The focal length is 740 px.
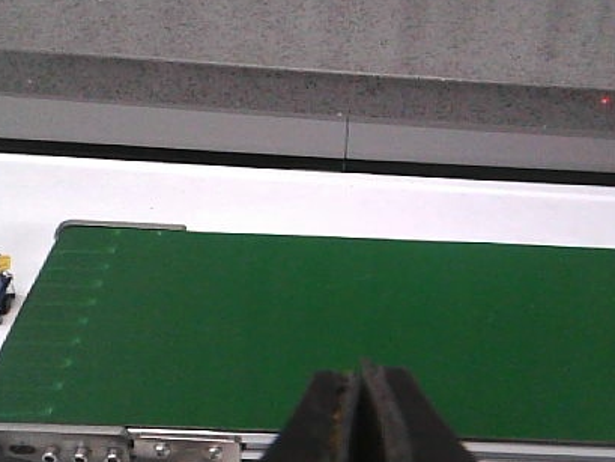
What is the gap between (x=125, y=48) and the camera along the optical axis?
1.987ft

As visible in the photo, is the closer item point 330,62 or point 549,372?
point 549,372

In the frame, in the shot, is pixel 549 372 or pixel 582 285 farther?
pixel 582 285

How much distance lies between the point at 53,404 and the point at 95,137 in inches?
13.40

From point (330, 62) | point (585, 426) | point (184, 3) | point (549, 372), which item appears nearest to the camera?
point (585, 426)

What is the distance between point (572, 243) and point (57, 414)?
40.0cm

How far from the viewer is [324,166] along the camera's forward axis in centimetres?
65.3

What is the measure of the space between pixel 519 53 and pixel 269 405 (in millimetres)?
407

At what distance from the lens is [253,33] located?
2.093ft

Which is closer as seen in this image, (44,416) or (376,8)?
(44,416)

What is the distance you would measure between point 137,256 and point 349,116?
244mm

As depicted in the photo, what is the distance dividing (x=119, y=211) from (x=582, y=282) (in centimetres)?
35.5

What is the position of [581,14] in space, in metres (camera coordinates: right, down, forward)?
(0.262, -0.207, 0.699)

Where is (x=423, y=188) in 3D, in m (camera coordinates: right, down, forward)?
(0.100, -0.036, 0.630)

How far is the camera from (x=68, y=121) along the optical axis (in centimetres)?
64.2

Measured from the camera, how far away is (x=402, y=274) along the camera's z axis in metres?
0.44

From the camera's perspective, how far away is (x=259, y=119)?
24.61 inches

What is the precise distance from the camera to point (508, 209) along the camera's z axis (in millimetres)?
607

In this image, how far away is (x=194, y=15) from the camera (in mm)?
662

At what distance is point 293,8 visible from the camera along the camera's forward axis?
2.243ft

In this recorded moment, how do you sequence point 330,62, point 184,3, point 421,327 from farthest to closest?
point 184,3 → point 330,62 → point 421,327

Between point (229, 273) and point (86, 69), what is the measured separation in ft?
0.86

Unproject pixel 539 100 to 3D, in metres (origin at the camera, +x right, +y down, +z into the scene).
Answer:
(0.187, -0.106, 0.590)
